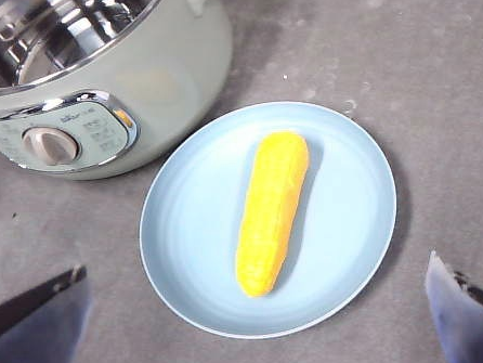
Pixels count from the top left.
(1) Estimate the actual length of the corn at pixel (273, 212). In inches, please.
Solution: Looks like 5.1 in.
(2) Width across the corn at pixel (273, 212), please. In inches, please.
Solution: About 1.4 in, judging by the image.
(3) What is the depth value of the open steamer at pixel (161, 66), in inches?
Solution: I'd estimate 14.6 in.
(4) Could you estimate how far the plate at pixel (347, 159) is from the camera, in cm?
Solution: That's 38.8 cm.
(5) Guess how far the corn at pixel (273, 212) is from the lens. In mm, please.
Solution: I'd estimate 347 mm.
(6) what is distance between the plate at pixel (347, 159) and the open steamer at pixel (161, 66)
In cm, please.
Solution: It's about 16.1 cm.
